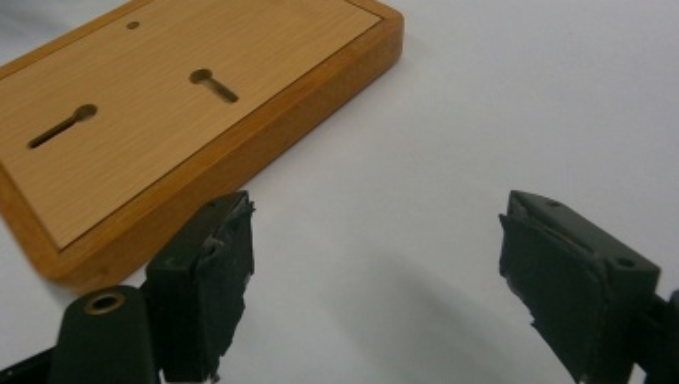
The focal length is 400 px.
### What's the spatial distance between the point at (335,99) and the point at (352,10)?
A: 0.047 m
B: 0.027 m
A: 0.047 m

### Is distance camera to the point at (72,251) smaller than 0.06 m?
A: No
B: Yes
A: No

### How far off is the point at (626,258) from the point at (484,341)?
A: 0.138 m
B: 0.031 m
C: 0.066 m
C: 0.066 m

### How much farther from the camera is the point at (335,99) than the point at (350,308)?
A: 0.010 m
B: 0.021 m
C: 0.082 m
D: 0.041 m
D: 0.041 m

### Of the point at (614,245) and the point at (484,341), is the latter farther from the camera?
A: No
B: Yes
B: Yes

